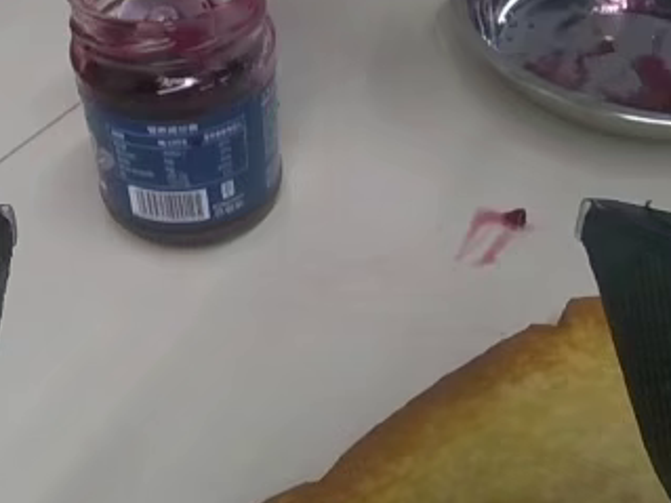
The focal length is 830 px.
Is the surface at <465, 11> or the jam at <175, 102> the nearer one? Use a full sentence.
In this photo, of the surface at <465, 11> and the jam at <175, 102>, the one closer to the camera is the jam at <175, 102>.
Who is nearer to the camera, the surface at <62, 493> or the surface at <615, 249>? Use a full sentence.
Between the surface at <615, 249> and the surface at <62, 493>, the nearer to the camera turns out to be the surface at <615, 249>.
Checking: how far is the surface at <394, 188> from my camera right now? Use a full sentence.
Seen from the camera, the surface at <394, 188> lies at a depth of 27.0 cm.
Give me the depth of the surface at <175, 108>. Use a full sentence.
From the viewpoint of this photo, the surface at <175, 108> is 20.8 cm away.
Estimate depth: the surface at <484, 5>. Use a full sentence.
Seen from the camera, the surface at <484, 5> lies at a depth of 31.2 cm.
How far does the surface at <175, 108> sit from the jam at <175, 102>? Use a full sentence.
The distance separating the jam at <175, 102> and the surface at <175, 108> is roughly 0.2 cm.
